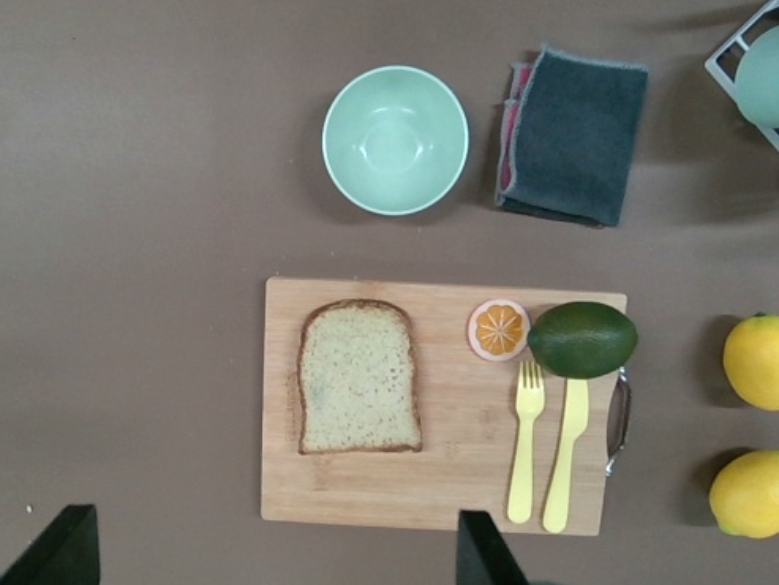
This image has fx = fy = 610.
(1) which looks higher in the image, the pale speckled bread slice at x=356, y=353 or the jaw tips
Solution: the pale speckled bread slice at x=356, y=353
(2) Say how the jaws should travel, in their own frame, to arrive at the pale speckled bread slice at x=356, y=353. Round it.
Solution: 5 cm right, 4 cm down, 40 cm forward
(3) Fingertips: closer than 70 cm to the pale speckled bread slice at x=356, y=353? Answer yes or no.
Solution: yes
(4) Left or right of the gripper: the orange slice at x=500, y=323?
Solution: right
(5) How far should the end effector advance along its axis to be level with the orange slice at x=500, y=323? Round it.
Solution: about 39 cm
